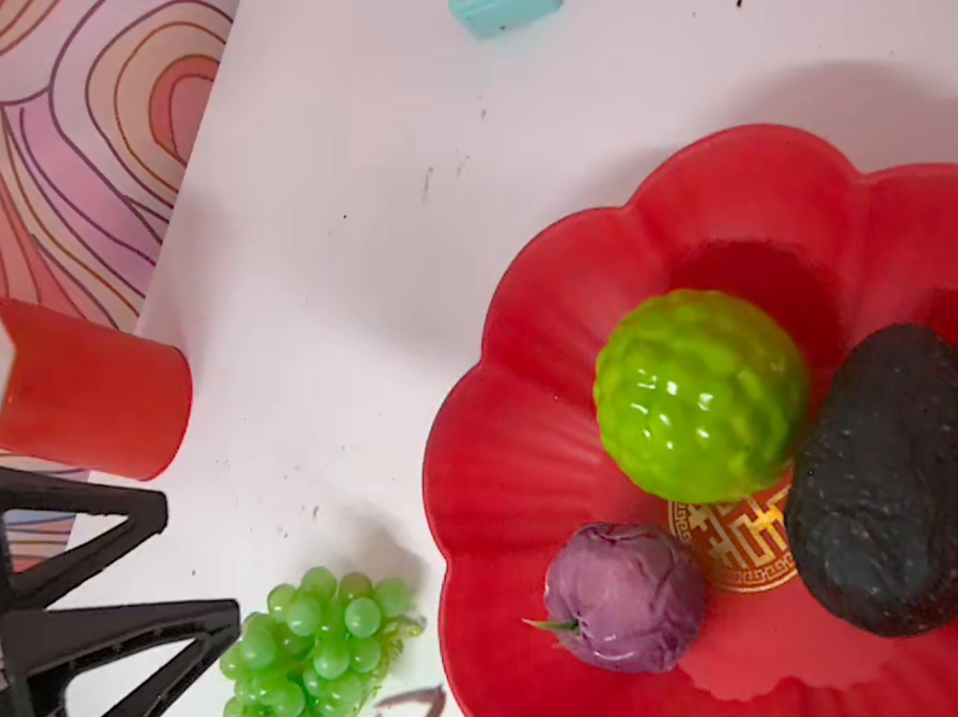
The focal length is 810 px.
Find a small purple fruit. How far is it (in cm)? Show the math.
Position in the image: (626, 593)
Endpoints: (550, 569), (699, 625)
Size in pixels = sqrt((699 - 550)**2 + (625 - 569)**2) = 159 px
True size ~ 5.8 cm
Depth = focal length * true size / size in pixels = 810 * 5.8 / 159 = 29.5 cm
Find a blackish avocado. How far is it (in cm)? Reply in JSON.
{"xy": [892, 512], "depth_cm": 24.9}
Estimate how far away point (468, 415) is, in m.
0.39
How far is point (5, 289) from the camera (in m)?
0.70
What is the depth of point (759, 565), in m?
0.32
